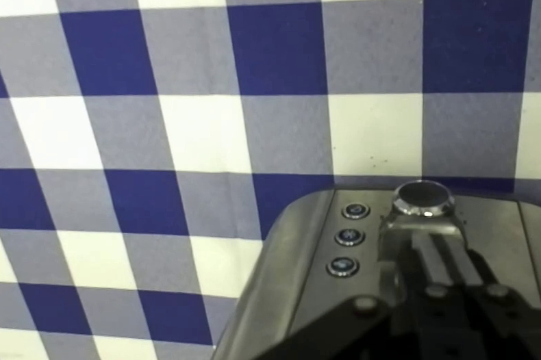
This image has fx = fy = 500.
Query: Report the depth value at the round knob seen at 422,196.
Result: About 19.1 cm
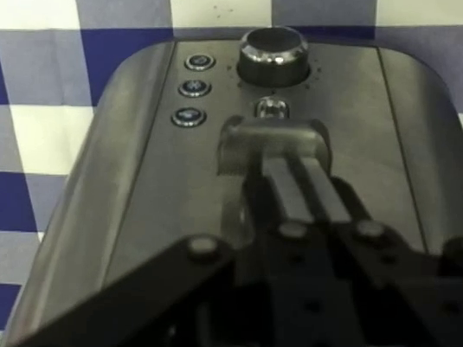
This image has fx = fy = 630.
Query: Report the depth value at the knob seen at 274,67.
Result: About 21.8 cm
